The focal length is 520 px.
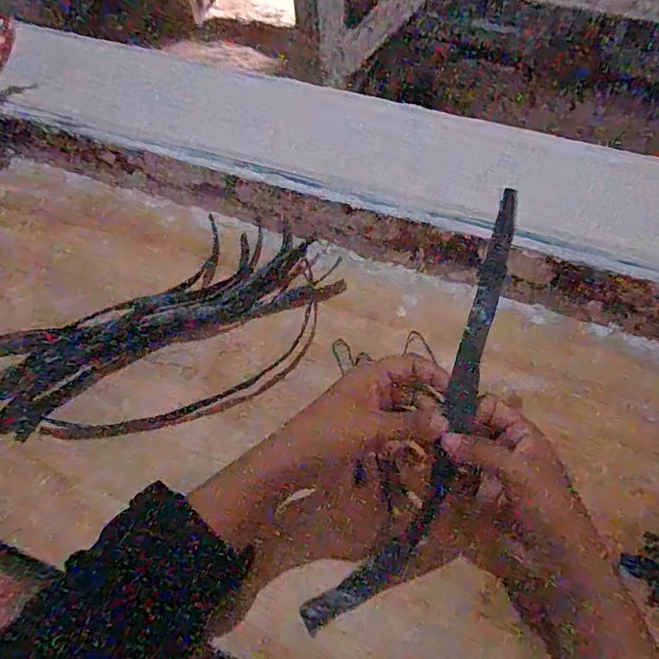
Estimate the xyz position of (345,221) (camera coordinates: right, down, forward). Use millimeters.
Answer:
(18, -117, 562)

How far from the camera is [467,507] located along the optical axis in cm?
37.6

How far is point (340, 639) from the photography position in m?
0.354

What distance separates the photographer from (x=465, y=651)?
1.139 ft

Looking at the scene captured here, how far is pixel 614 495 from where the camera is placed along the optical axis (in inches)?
15.79

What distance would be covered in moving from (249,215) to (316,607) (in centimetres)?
39.9

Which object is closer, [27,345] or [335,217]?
[27,345]

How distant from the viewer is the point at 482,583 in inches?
14.18

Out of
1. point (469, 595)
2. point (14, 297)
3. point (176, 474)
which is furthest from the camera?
point (14, 297)

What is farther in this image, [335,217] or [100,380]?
[335,217]

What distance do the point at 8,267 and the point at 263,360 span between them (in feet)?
0.997

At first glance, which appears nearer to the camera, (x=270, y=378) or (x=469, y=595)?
(x=469, y=595)

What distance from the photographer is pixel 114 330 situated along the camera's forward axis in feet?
1.574

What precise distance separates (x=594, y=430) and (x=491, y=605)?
0.574ft

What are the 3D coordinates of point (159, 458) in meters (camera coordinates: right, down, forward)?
(-0.137, 0.104, 0.425)

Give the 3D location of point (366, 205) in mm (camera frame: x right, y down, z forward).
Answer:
(38, -125, 523)

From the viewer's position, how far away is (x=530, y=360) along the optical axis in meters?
0.477

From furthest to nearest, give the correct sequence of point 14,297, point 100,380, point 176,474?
1. point 14,297
2. point 100,380
3. point 176,474

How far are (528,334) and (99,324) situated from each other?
39.7 centimetres

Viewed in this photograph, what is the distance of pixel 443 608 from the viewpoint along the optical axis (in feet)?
1.179

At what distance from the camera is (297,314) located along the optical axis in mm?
511

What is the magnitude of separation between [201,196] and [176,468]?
1.036 feet

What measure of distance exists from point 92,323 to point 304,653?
324 millimetres
